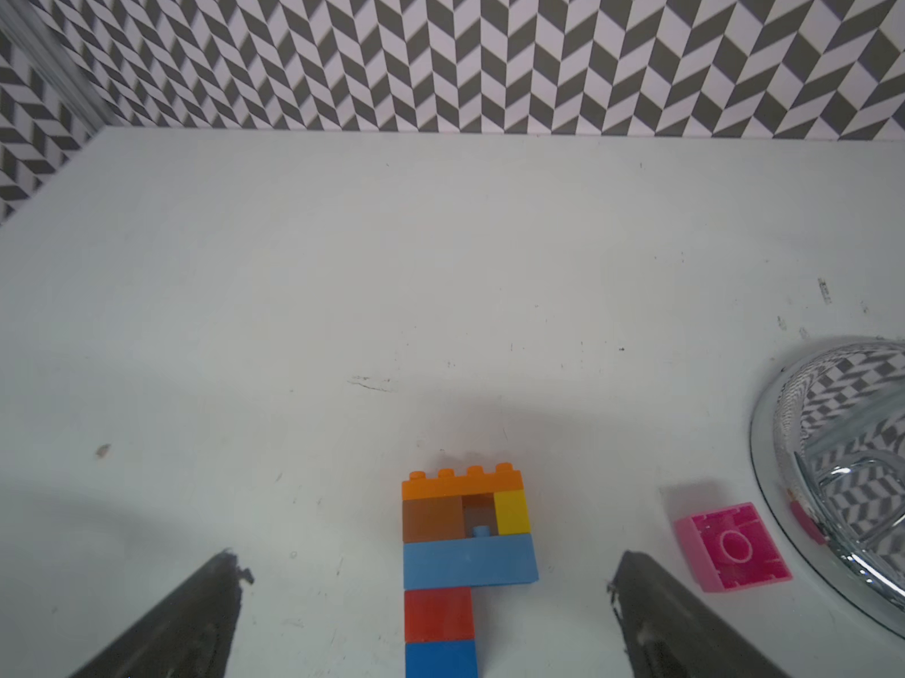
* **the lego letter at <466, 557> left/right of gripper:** right
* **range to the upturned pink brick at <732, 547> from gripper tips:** 6.9 in
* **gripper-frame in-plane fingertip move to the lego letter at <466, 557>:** right 0.9 in; down 2.8 in
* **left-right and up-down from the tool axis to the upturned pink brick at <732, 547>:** right 5.9 in; down 2.8 in
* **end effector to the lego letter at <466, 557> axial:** 2.3 in
